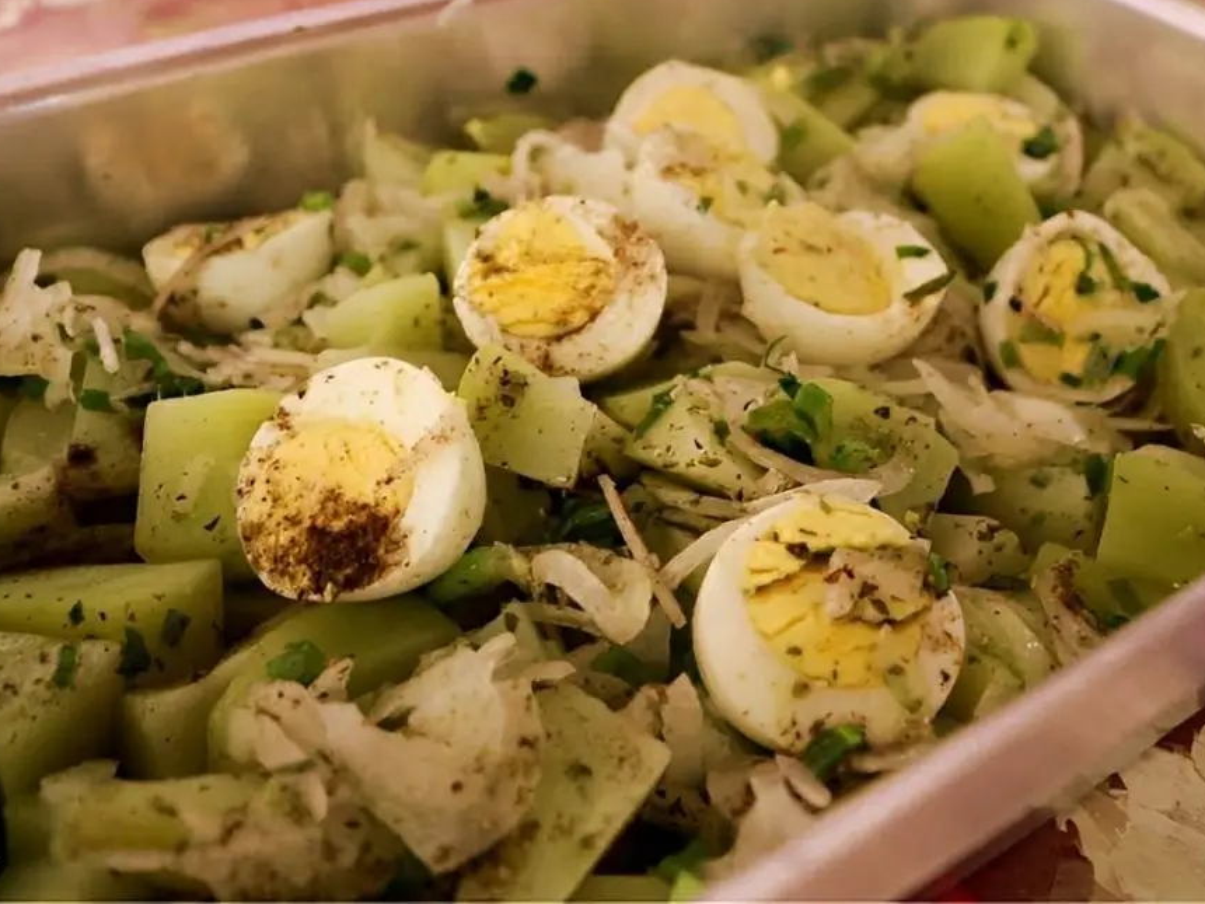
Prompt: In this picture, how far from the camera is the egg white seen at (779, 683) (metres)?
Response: 0.306

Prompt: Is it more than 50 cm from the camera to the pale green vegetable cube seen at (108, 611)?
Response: Nope.

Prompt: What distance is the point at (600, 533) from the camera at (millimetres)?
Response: 350

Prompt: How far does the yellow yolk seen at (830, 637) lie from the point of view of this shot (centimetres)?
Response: 30.8

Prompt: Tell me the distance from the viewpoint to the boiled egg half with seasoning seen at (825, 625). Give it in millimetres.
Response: 308

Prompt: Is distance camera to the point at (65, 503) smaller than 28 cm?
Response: Nope.

